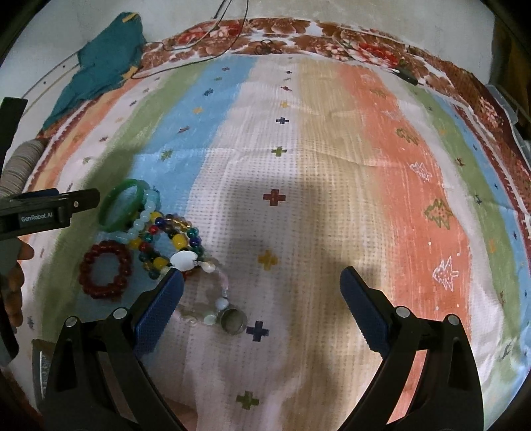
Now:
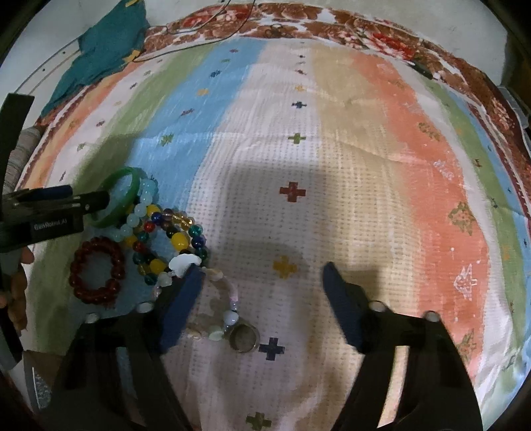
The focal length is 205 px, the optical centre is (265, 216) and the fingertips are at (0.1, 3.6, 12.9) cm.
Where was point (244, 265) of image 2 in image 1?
[234, 260]
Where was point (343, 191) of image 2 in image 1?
[319, 195]
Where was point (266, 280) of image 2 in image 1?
[252, 272]
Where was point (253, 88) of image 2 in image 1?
[243, 106]
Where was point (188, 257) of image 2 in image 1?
[186, 253]
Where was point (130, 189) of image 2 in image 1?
[135, 198]
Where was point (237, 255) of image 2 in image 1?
[228, 251]
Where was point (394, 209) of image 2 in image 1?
[366, 208]
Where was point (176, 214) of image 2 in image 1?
[176, 219]
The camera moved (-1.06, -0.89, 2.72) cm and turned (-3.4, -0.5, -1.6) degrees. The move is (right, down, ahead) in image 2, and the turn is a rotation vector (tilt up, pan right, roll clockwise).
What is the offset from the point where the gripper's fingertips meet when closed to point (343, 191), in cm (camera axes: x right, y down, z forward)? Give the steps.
Same point in image 1: (319, 195)
Lens distortion: too large to triangulate
Estimated depth ≈ 15.7 cm
Right of the camera ≈ 6.4 cm
Down from the camera ≈ -2.0 cm
From the fingertips = (right, down, depth) − fingertips = (6.4, -2.0, 15.7) − (0.1, 3.6, 12.9) = (6.3, -5.6, 2.8) cm
Between the fingers? no
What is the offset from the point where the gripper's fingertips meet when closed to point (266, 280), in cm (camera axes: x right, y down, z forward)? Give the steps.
Same point in image 1: (252, 272)
Lens distortion: small
Corrected for the turn = (252, 272) rotated by (3.4, 0.5, 1.6) degrees = (253, 259)
Disparity in y = 259 − 280 = -21 px
Pixels from centre = 259 − 216 = 43 px
Depth = (focal length × move down − pixels from centre × move ahead) / disparity = (205 × (-0.89) − 43 × 2.72) / (-21) = (-182.45 − 116.96) / (-21) = -299.41 / (-21) = 14.3 cm
Right of the camera ≈ 0.1 cm
Down from the camera ≈ 4.6 cm
From the fingertips = (right, down, depth) − fingertips = (0.1, 4.6, 14.3) − (0.1, 3.6, 12.9) = (0.0, 1.0, 1.4) cm
Between the fingers? maybe
